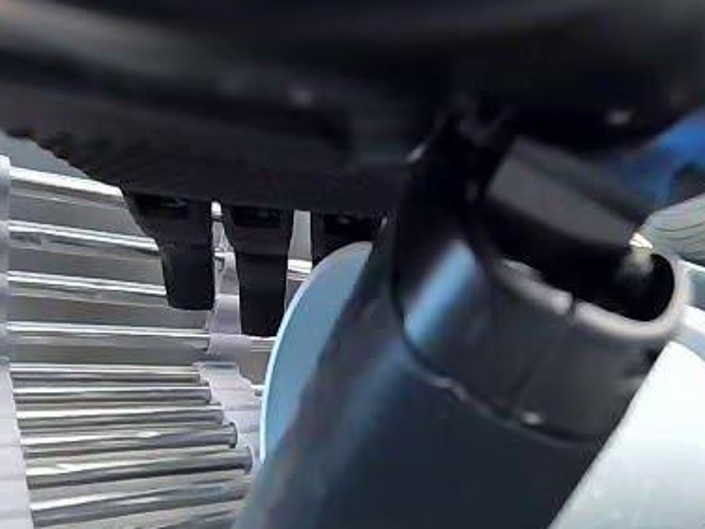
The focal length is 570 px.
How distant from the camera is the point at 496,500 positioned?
0.057 m

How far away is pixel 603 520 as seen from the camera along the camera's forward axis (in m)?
0.124

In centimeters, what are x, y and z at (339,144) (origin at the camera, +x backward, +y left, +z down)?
(-6.5, 0.1, -1.3)

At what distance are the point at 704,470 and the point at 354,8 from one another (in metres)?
0.145

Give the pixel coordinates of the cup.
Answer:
(657,462)

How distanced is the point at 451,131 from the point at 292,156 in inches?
0.74

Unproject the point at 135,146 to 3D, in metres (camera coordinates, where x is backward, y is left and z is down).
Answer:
(-0.069, 0.025, -0.013)

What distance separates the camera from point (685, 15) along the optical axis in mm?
51

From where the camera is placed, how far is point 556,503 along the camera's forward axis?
0.191 feet

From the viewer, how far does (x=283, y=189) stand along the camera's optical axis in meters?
0.081

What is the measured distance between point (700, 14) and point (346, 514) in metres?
0.057

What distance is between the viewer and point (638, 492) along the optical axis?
129 millimetres

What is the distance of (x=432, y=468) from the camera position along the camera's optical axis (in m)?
0.056

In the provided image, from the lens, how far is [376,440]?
0.056 metres
